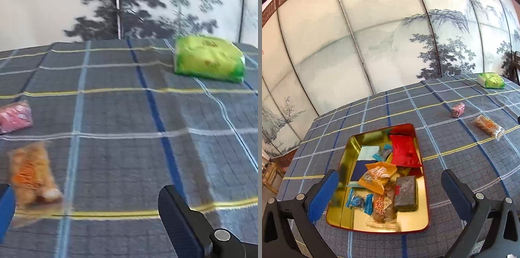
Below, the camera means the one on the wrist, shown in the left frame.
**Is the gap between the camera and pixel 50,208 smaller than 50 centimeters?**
Yes

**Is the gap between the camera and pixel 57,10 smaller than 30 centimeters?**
No

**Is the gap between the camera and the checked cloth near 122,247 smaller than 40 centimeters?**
Yes

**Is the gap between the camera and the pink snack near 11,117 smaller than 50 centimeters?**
Yes

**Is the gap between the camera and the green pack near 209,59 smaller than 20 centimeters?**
No

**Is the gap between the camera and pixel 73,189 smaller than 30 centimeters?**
Yes

